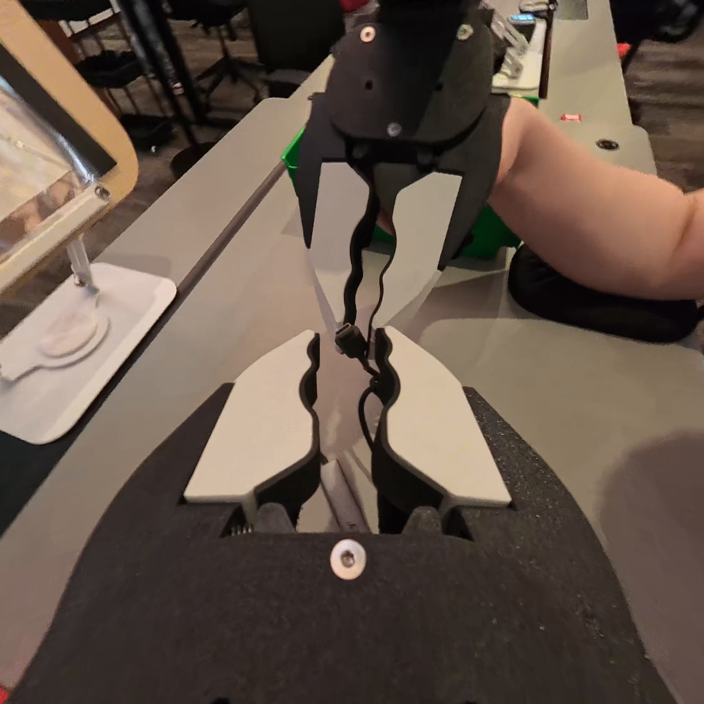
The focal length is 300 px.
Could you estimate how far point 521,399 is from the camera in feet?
0.95

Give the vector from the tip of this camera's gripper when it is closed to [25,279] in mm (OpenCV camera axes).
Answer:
(-260, -49, 92)

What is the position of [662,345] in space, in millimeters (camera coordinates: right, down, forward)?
(326, -7, 310)

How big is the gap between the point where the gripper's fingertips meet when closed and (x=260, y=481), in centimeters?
8.9

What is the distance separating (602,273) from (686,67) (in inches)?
135.06

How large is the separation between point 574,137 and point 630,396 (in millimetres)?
499

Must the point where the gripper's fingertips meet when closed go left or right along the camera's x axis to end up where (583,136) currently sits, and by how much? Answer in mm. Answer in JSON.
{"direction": "right", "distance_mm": 410}

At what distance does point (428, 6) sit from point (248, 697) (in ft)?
0.68

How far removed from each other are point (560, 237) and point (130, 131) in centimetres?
274.2

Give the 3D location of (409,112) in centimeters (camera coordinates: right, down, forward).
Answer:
(2.5, -10.3, 12.7)

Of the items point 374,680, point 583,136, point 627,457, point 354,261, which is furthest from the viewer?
point 583,136

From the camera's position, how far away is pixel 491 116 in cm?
12.4

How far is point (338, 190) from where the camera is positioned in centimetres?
14.1

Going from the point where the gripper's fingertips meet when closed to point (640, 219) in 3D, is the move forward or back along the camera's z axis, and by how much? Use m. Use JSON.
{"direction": "forward", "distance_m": 0.120}

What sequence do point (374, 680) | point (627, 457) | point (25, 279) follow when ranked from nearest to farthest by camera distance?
point (374, 680), point (25, 279), point (627, 457)

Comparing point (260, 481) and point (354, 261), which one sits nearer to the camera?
point (260, 481)

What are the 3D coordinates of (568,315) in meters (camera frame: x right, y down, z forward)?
(0.236, -0.039, 0.322)

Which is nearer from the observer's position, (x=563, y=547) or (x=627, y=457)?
(x=563, y=547)

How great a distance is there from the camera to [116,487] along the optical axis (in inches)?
10.70

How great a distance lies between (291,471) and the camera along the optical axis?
0.07 m

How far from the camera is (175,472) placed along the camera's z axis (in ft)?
0.22

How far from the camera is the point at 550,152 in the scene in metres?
0.23

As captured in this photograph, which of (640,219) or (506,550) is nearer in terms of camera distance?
(506,550)

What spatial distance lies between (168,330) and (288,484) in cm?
36.2

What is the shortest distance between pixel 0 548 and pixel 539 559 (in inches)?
16.14

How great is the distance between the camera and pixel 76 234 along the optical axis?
0.843 feet

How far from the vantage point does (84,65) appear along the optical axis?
1.73 metres
